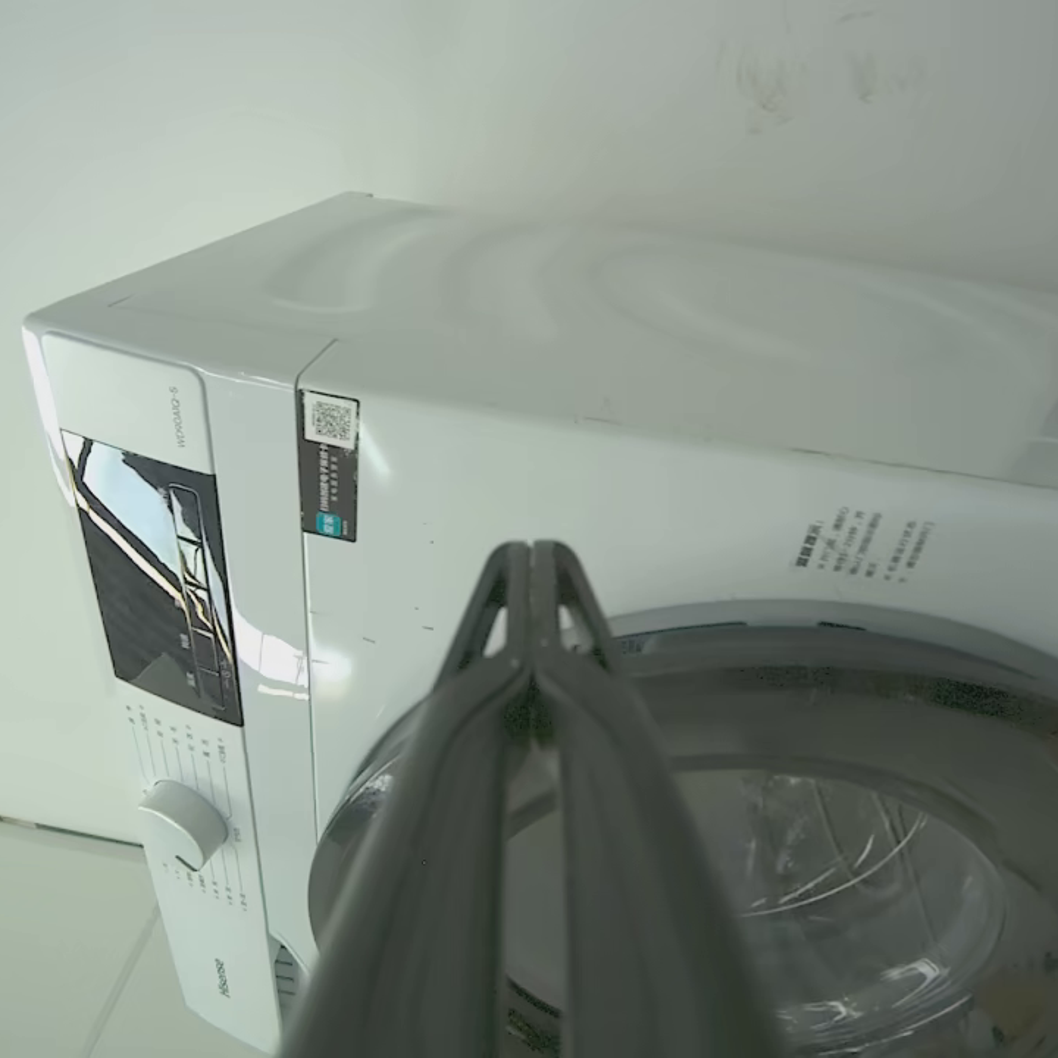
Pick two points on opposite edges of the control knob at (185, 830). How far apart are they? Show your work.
True size ≈ 5.6 cm
Edges: (144, 794), (211, 854)
Apparent size = sqrt((211 - 144)^2 + (854 - 794)^2) = 90 px
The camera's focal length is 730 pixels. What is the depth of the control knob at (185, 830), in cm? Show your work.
Distance = focal length * true size / apparent size = 730 * 5.6 / 90 = 45.4 cm
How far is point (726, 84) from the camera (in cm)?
72.4
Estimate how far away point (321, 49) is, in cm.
78.0
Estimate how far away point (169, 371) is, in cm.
30.8
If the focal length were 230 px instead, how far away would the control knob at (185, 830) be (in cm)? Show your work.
Distance = focal length * true size / apparent size = 230 * 5.6 / 90 = 14.3 cm
